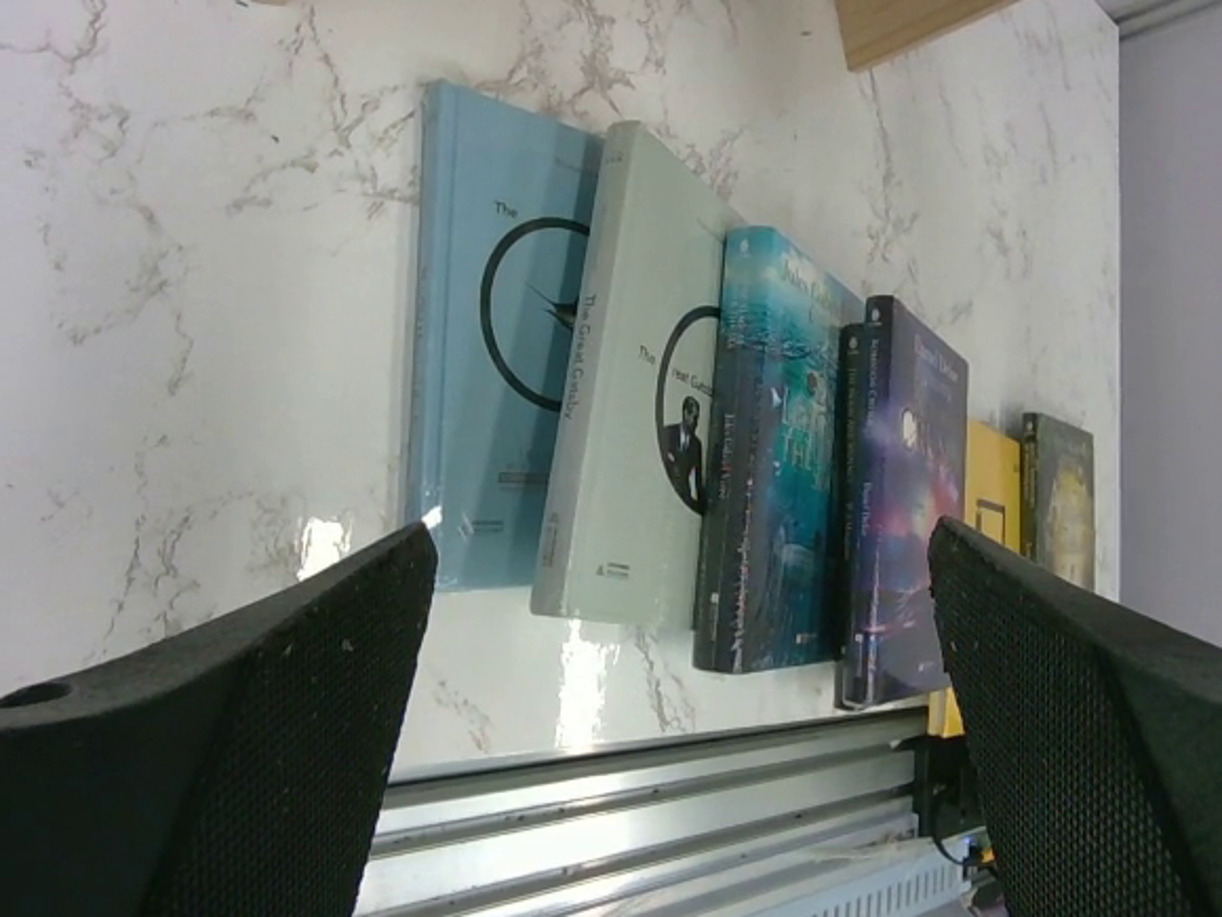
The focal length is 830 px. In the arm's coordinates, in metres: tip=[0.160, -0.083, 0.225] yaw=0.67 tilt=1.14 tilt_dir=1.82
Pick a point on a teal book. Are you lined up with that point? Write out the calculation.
Teal book: at (508, 173)
Where the gripper would land if lowered straight down: (303, 519)
Error right in the image ~ 0.077 m
Error up in the image ~ 0.152 m
Image right, in the arm's axes = (cos(yaw), sin(yaw)) = (cos(0.67), sin(0.67)) = (0.784, 0.621)
Image up, in the arm's axes = (-sin(yaw), cos(yaw)) = (-0.621, 0.784)
Move = error right * image right + error up * image up = 0.077 * (0.784, 0.621) + 0.152 * (-0.621, 0.784) = (-0.034, 0.167) m
New position = tip + move = (0.160, -0.083) + (-0.034, 0.167) = (0.126, 0.084) m
Length of the move = sqrt((-0.034)**2 + 0.167**2) = 0.170 m
Lined up (within 0.02 m)? 0.170 >= 0.02, so no
